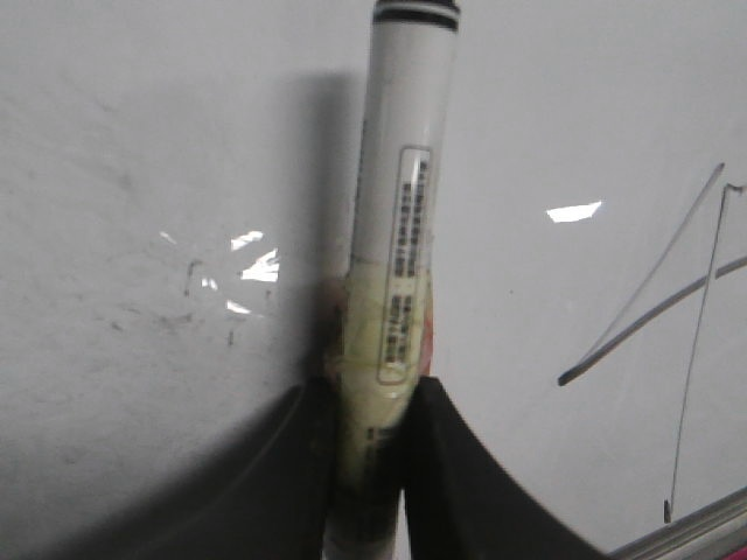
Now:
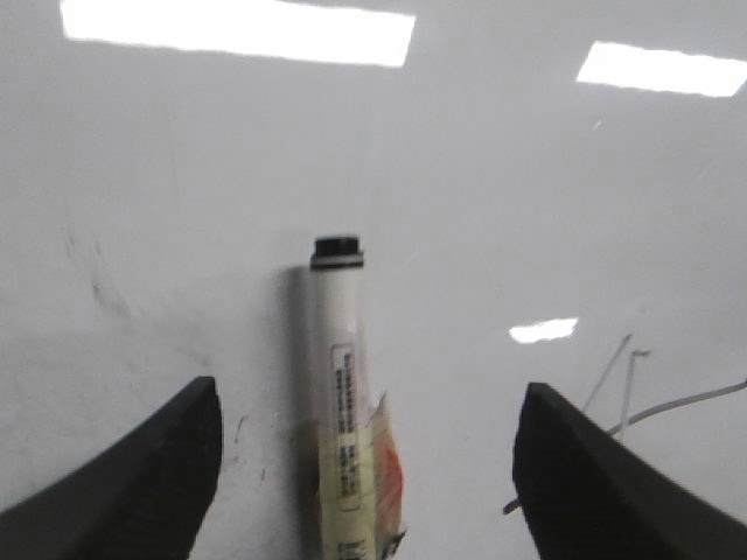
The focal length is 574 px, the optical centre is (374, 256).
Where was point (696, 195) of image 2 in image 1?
out of view
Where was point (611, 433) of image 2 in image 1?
[694, 287]
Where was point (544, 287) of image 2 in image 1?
[619, 90]
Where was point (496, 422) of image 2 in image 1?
[549, 273]
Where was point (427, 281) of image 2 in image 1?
[456, 75]
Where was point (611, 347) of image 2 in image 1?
[700, 176]
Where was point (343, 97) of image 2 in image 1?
out of view
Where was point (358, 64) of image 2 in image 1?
out of view
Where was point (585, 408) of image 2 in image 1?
[663, 257]
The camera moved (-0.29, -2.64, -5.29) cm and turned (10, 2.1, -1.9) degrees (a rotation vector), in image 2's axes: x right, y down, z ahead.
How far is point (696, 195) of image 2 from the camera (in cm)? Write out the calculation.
Match in image 1: out of view, so can't triangulate
Estimated depth ≈ 25.5 cm
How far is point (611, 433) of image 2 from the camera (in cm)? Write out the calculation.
Match in image 1: (694, 287)
Lens distortion: small
Corrected for the turn = (694, 287) rotated by (-10, -2.1, 1.9) degrees = (672, 398)
Disparity in x = 672 - 611 = 61 px
Pixels from centre = 672 - 374 = 298 px
Depth = (focal length × move right - pixels from centre × move ahead) / disparity = (574 × (-0.29) - 298 × (-5.29)) / 61 = (-166.46 - (-1576.42)) / 61 = 1409.96 / 61 = 23.1 cm
